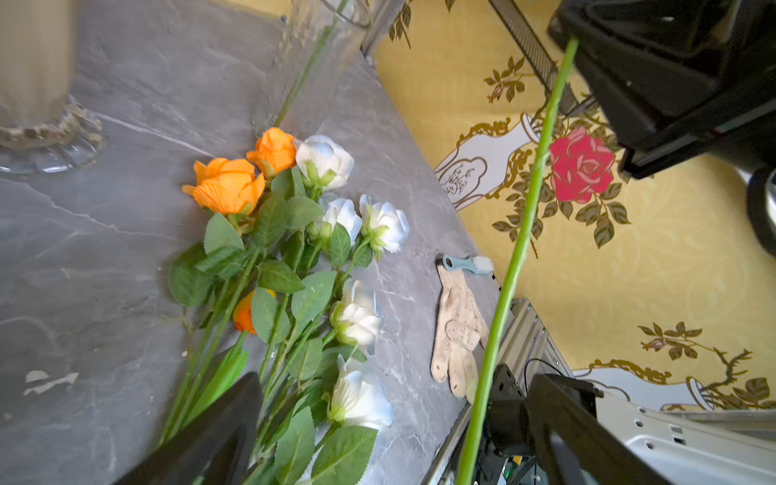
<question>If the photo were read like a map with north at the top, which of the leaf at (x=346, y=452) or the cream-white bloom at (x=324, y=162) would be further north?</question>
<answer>The cream-white bloom</answer>
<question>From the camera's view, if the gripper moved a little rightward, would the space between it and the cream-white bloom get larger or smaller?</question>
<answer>Larger</answer>
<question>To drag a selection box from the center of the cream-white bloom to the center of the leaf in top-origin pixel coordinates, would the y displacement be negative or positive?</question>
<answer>Positive</answer>
